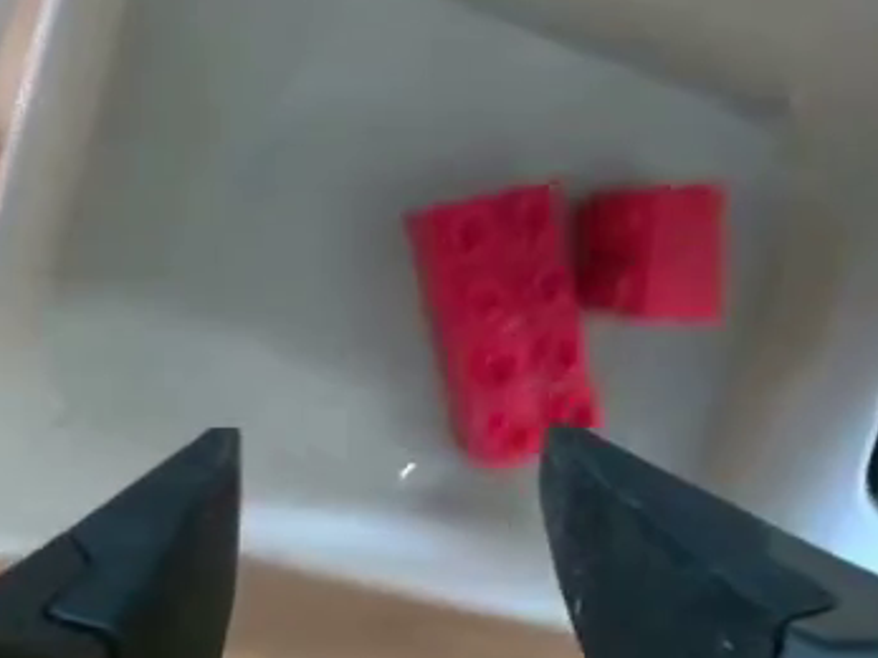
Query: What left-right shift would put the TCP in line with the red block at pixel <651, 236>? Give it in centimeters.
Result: right 6.5 cm
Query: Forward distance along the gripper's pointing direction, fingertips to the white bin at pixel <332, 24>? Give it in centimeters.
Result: approximately 12.2 cm
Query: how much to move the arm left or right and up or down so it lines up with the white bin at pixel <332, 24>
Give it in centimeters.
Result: left 0.8 cm, up 5.3 cm
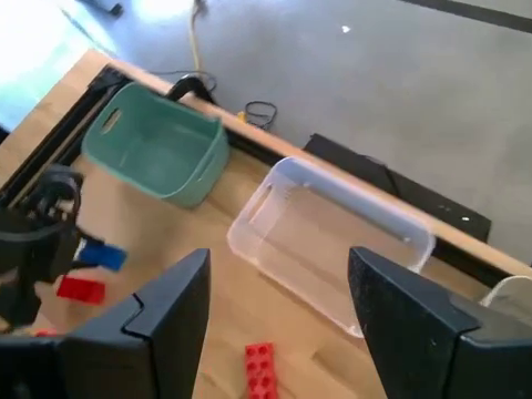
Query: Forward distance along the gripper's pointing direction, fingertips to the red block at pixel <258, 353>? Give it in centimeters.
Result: approximately 24.0 cm
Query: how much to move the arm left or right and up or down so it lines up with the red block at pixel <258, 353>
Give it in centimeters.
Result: left 0.1 cm, down 26.2 cm
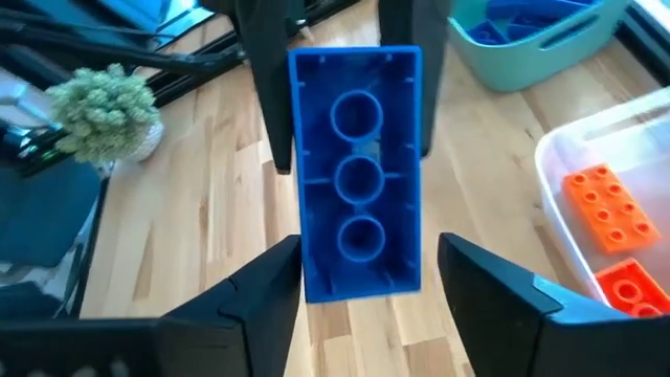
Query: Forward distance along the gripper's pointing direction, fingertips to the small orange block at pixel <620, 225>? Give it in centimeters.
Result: approximately 12.3 cm
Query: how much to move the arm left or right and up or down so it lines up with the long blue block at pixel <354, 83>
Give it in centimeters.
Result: left 0.7 cm, up 5.0 cm
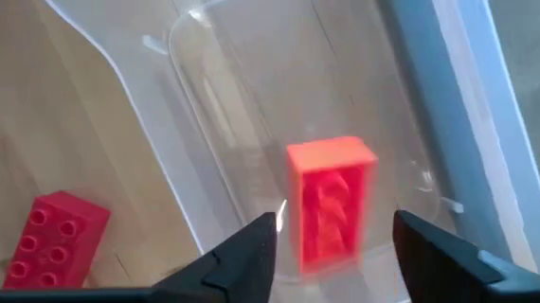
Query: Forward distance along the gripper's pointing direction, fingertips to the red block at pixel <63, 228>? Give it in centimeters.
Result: approximately 4.9 cm
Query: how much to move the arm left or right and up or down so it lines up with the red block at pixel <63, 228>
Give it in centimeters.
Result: left 14.5 cm, down 3.2 cm
